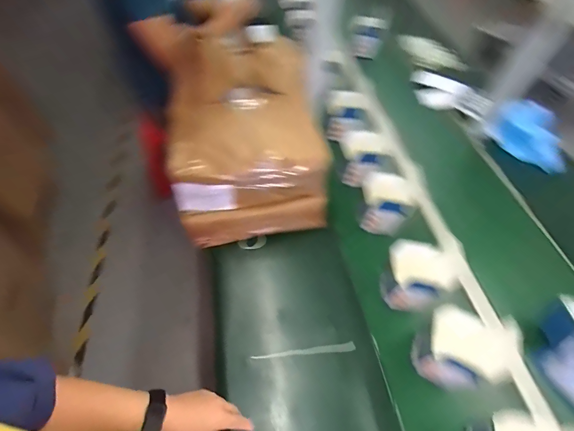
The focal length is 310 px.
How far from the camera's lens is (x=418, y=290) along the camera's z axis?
1.958 feet

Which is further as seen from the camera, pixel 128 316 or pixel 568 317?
pixel 128 316

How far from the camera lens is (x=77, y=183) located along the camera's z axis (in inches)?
39.50

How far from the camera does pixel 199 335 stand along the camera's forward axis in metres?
1.524

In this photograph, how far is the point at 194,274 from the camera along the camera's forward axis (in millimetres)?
1522

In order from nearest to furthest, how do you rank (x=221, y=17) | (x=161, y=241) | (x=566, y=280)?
1. (x=566, y=280)
2. (x=221, y=17)
3. (x=161, y=241)

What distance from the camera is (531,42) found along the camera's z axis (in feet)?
2.546

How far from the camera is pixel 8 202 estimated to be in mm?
939

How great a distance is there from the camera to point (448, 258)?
62.0 cm

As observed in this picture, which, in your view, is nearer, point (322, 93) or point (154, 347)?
point (322, 93)

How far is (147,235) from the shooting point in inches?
55.39

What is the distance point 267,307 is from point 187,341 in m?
1.054

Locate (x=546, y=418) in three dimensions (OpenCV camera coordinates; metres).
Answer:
(0.402, 0.315, 0.484)

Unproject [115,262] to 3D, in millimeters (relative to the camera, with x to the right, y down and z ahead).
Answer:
(-766, 212, 1398)

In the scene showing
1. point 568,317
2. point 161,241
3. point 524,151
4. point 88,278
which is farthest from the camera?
point 161,241

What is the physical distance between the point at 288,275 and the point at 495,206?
0.624 meters

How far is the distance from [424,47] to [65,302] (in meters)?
1.748

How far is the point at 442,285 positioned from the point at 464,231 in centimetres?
38.4

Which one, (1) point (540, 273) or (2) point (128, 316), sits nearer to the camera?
(1) point (540, 273)

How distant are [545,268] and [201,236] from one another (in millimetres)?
876

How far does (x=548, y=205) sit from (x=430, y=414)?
629 millimetres

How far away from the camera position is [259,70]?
848 millimetres

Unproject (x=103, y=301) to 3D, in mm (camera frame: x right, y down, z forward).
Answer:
(-820, 383, 1393)
